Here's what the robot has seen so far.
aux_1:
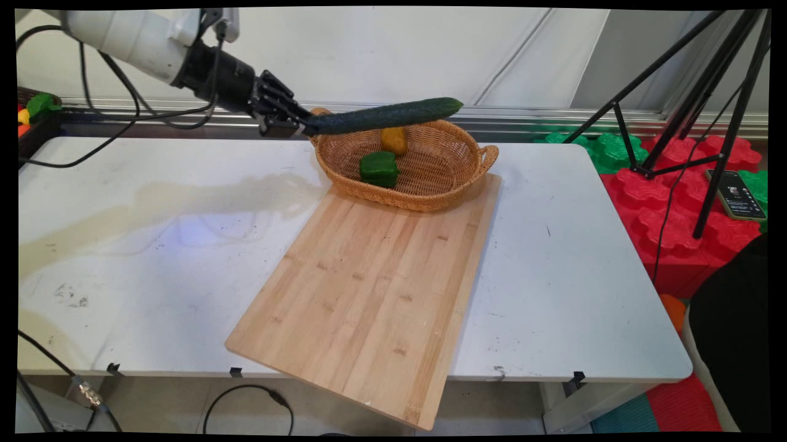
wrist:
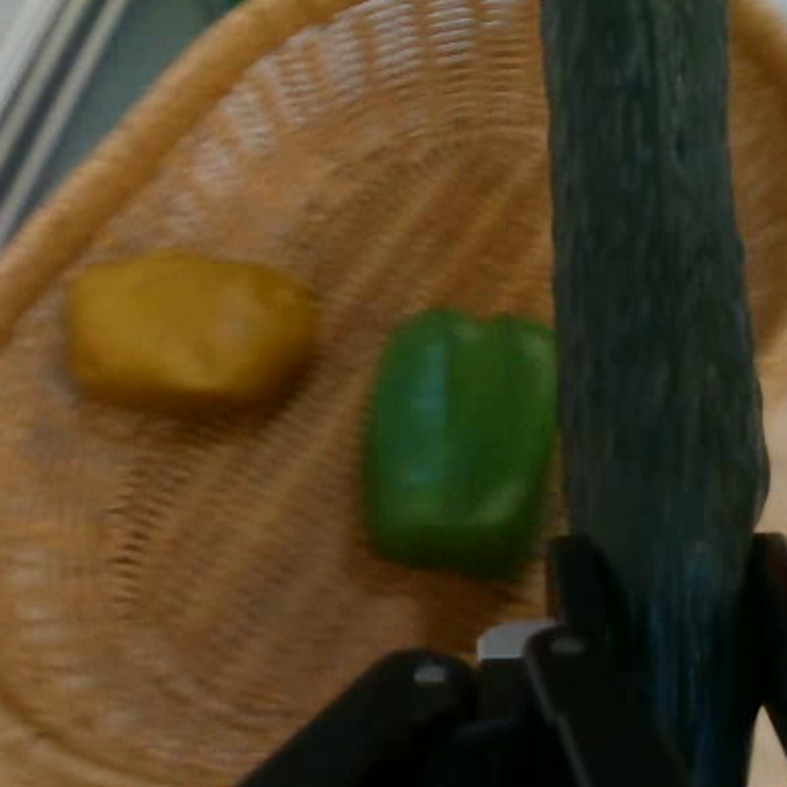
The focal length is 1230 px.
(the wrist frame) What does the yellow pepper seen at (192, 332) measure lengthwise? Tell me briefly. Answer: 8.7 cm or so.
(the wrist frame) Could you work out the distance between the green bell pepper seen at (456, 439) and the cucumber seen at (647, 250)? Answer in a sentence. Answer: I'd say 21.2 cm.
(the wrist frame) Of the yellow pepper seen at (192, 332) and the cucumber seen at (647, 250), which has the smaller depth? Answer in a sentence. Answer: Pretty sure it's the cucumber.
